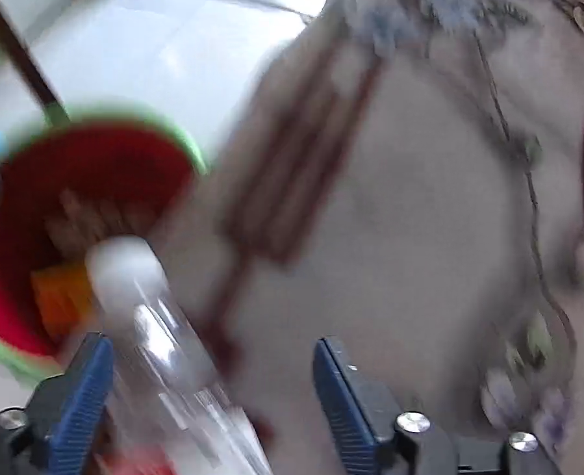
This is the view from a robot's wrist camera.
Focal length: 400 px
The surface at (76, 128) has a depth from the camera of 32.8 centimeters.
The Euclidean distance from the surface at (427, 409) to the surface at (76, 128) measures 36.2 centimeters.
Between the surface at (348, 444) and the surface at (427, 409), the one lying at greater depth is the surface at (427, 409).
